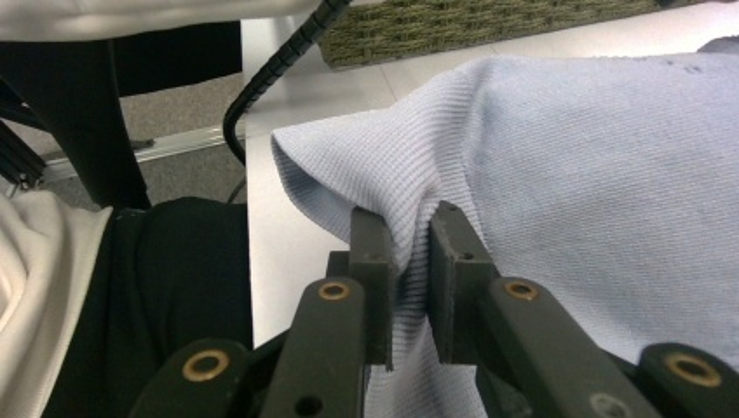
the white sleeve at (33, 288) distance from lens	9 in
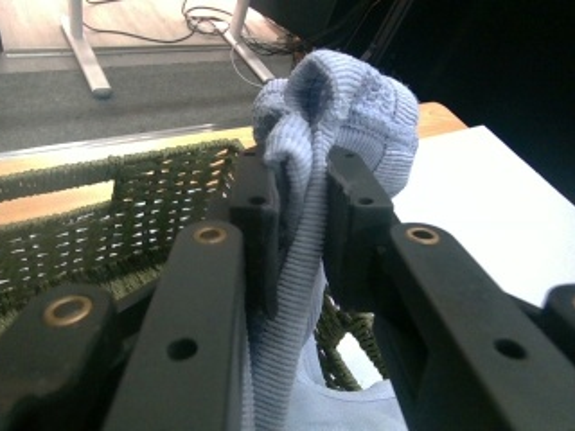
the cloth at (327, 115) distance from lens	4 in
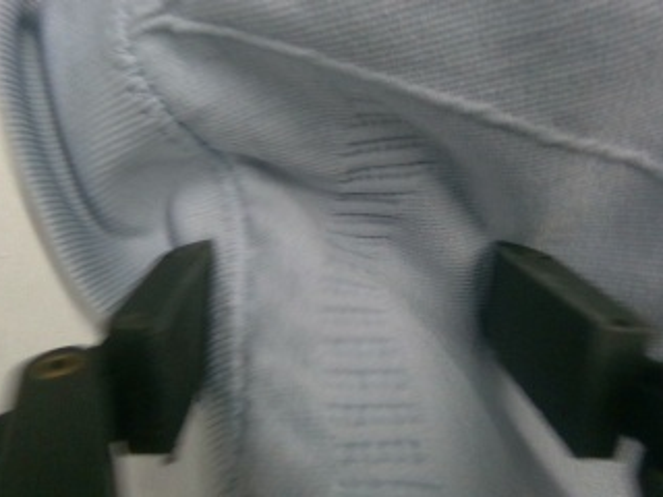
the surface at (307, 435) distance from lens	3 in
